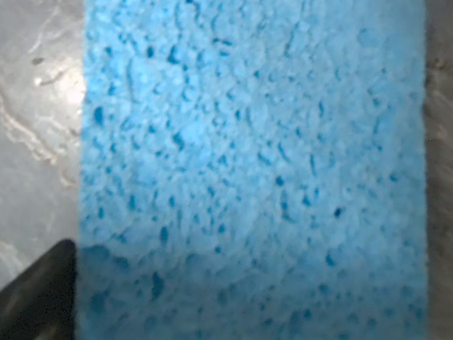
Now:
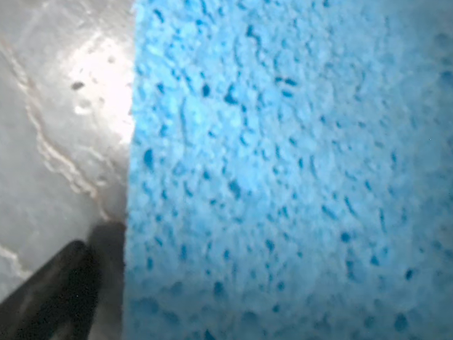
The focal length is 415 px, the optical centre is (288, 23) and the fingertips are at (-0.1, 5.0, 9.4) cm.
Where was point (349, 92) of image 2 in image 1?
[279, 49]
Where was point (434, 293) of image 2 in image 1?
[360, 229]
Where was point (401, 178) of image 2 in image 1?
[328, 125]
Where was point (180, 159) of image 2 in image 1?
[127, 115]
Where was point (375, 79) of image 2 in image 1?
[302, 37]
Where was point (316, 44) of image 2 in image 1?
[248, 8]
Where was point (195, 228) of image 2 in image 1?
[142, 179]
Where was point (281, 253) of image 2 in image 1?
[222, 198]
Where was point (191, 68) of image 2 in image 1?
[136, 32]
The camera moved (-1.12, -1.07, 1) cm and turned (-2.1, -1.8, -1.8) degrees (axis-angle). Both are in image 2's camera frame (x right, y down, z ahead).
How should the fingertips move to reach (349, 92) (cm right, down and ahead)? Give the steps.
Match in image 1: (279, 49)
Lens distortion: small
Corrected for the turn = (279, 49) rotated by (2.1, 1.8, 1.8) degrees = (291, 34)
Parallax in x = 291 - 349 = -58 px
Pixels from centre = 291 - 288 = 3 px
Depth = (focal length · move right - pixels from centre · move ahead) / parallax = (415 · (-1.12) - 3 · 1) / (-58) = (-464.8 - 3) / (-58) = -467.8 / (-58) = 8.1 cm
Right of the camera = (x - centre x) · depth / focal length = (349 - 288) · 8.1 / 415 = 1.2 cm
Down from the camera = (y - centre y) · depth / focal length = (92 - 23) · 8.1 / 415 = 1.3 cm
Offset = (right, down, depth) - fingertips = (1.2, 1.3, 8.1) - (-0.1, 5.0, 9.4) = (1.3, -3.7, -1.3) cm
Would the fingertips close on that exact spot? no
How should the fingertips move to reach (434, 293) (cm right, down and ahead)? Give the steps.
Match in image 1: (360, 229)
Lens distortion: small
Corrected for the turn = (360, 229) rotated by (2.1, 1.8, 1.8) degrees = (366, 214)
Parallax in y = 214 - 293 = -79 px
Pixels from centre = 214 - 23 = 191 px
Depth = (focal length · move down - pixels from centre · move ahead) / parallax = (415 · (-1.07) - 191 · 1) / (-79) = (-444.05 - 191) / (-79) = -635.05 / (-79) = 8.0 cm
Right of the camera ≈ 2.9 cm
Down from the camera ≈ 4.9 cm
Offset = (right, down, depth) - fingertips = (2.9, 4.9, 8.0) - (-0.1, 5.0, 9.4) = (3.0, -0.1, -1.4) cm
Would the fingertips close on that exact spot? maybe
